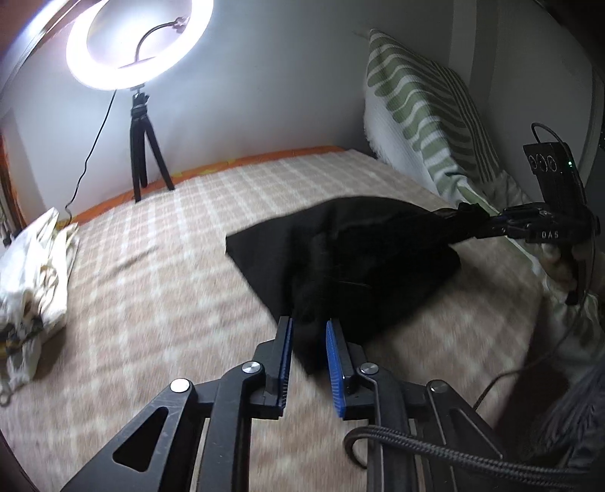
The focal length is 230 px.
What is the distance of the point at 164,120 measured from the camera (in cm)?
33.9

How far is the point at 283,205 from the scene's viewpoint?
33.8 cm

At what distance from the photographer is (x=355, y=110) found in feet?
1.876

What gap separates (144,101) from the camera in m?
0.251

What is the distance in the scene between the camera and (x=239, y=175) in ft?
1.339

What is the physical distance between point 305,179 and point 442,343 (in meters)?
0.348

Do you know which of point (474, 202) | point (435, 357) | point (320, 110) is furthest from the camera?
point (320, 110)

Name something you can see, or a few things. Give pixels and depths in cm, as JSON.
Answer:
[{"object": "striped pillow", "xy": [427, 109], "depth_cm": 40.8}, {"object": "checked bed", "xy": [159, 287], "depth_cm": 21.0}, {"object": "black garment", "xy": [352, 257], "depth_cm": 21.2}]

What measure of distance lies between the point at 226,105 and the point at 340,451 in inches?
22.72

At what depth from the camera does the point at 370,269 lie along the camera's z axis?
8.21 inches

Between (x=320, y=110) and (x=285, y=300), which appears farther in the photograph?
(x=320, y=110)

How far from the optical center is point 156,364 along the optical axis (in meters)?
0.153

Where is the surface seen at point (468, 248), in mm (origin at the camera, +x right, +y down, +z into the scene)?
(255, -20, 301)

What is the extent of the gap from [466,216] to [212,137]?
1.621 ft

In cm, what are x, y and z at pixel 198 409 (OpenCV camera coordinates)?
(-3.7, 5.0, 6.2)

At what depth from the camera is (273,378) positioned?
73mm

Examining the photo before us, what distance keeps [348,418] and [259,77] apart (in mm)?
571

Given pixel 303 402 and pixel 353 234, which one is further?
pixel 353 234
